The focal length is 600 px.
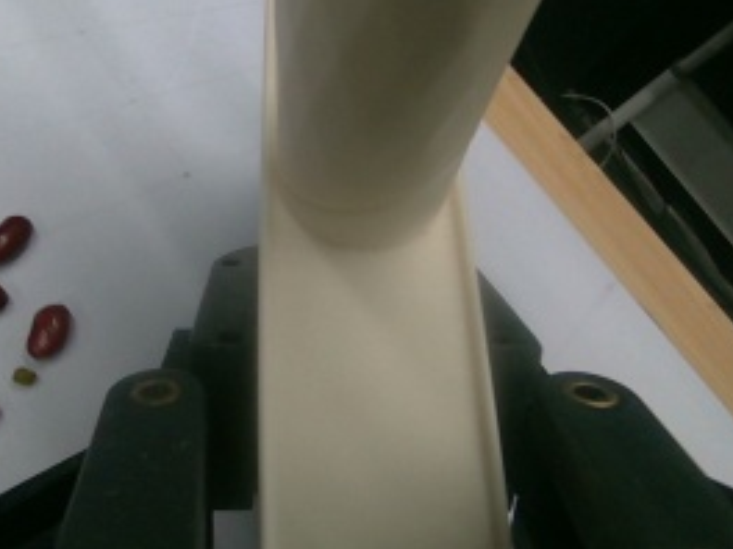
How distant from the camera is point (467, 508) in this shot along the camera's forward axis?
0.234ft

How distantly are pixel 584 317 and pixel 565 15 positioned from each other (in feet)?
4.914

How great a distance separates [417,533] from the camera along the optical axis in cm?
6.9

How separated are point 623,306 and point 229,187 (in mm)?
178

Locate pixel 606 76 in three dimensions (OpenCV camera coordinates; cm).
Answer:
(56.2, -47.0, 151.4)

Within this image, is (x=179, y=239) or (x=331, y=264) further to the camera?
(x=179, y=239)

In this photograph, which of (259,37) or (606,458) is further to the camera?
(259,37)

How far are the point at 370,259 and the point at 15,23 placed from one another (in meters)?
0.155

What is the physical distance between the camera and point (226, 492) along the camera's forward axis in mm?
75

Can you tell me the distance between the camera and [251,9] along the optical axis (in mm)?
234

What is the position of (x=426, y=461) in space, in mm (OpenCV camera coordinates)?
(7, 23, 73)

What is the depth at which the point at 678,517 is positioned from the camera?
5.8cm

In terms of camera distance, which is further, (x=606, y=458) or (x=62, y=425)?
(x=62, y=425)

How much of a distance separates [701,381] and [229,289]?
24.7 centimetres

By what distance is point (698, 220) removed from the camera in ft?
5.210

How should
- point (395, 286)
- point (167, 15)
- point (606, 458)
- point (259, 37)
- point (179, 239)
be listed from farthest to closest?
point (259, 37) > point (167, 15) > point (179, 239) > point (395, 286) > point (606, 458)

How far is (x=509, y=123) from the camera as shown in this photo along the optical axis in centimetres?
31.9

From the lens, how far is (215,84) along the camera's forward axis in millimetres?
204

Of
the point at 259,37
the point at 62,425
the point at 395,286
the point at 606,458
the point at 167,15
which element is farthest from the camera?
the point at 259,37

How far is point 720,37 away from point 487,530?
1.507 metres

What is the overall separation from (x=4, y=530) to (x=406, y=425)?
0.155 ft

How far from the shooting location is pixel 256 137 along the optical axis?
20.2 centimetres

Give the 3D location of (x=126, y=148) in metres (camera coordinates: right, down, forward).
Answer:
(-0.071, -0.038, 0.172)
